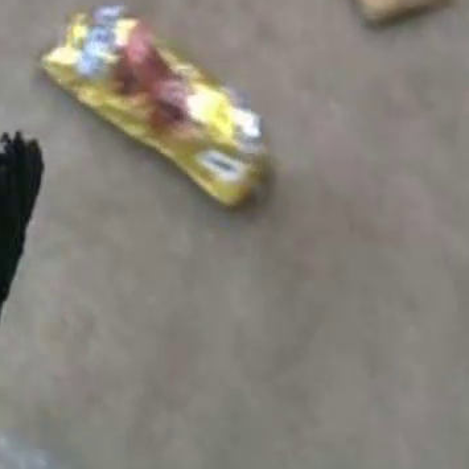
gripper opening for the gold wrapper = 64 millimetres.
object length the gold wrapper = 187 millimetres.
